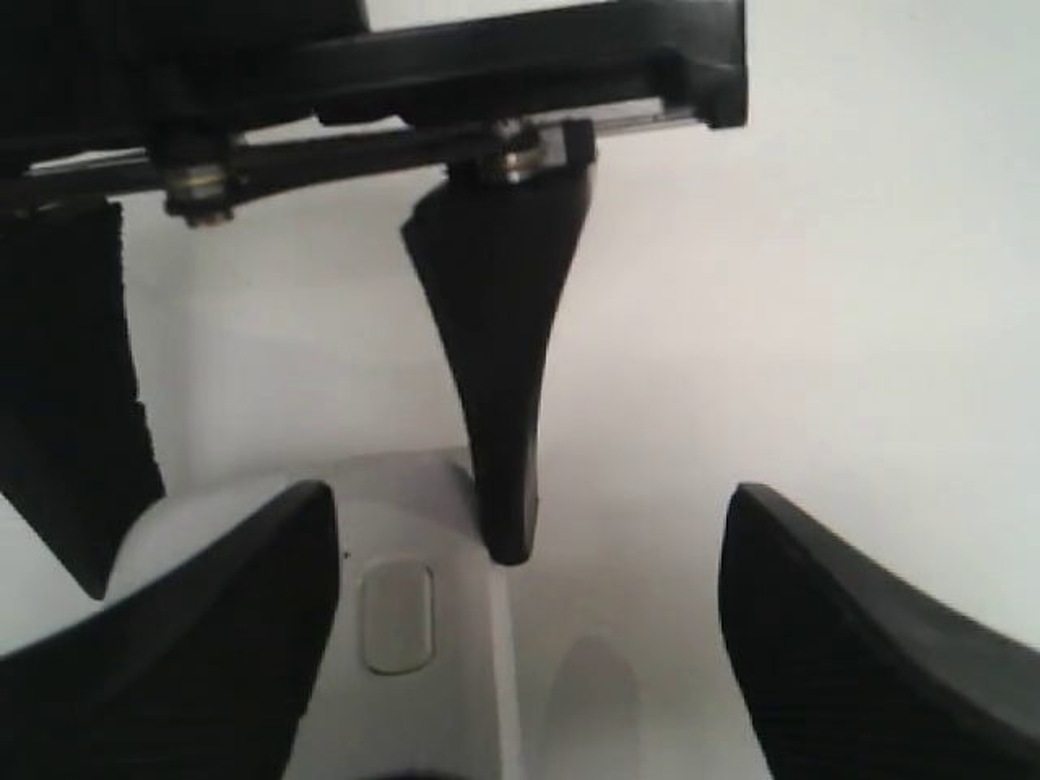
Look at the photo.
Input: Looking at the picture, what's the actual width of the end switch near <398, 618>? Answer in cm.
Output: 1.3 cm
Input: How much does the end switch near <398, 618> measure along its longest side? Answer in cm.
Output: 1.9 cm
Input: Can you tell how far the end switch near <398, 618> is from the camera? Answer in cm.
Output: 13.7 cm
